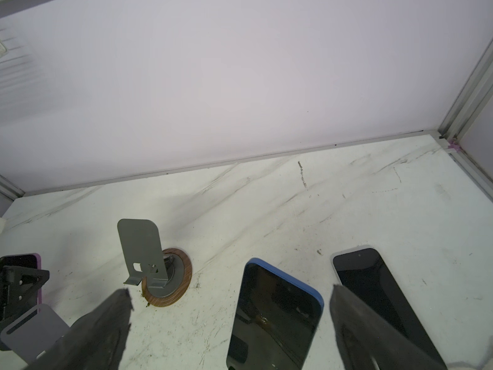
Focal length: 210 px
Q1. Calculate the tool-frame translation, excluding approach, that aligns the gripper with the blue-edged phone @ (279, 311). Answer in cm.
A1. 4.5 cm to the right / 9.2 cm down

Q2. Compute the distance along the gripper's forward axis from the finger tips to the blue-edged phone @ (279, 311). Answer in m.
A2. Approx. 0.055 m

